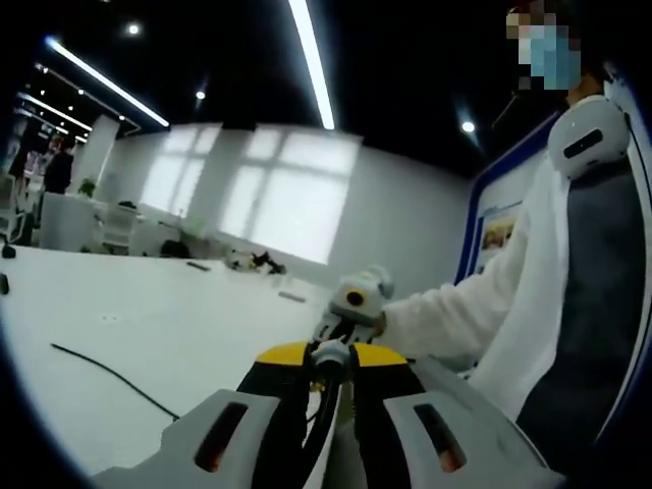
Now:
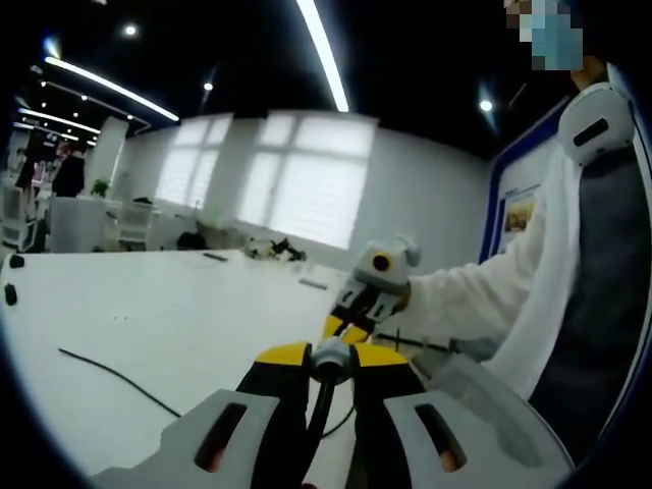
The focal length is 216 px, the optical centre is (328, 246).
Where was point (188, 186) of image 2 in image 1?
[173, 194]
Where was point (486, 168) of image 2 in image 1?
[466, 187]
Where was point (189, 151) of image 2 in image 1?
[177, 158]
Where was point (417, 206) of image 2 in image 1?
[396, 224]
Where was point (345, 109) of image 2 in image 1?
[331, 125]
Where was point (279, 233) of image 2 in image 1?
[260, 246]
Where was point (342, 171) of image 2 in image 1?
[325, 188]
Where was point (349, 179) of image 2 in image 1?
[331, 196]
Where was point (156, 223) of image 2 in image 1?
[140, 229]
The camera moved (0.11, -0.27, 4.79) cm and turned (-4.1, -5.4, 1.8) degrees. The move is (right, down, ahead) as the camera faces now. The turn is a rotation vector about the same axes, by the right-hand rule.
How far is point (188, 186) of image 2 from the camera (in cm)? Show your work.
Same point in image 1: (173, 194)
Lens distortion: too large to triangulate
Depth by eye ≈ 293.0 cm
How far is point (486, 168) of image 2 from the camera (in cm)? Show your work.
Same point in image 1: (466, 187)
Lens distortion: too large to triangulate
Depth by eye ≈ 208.7 cm
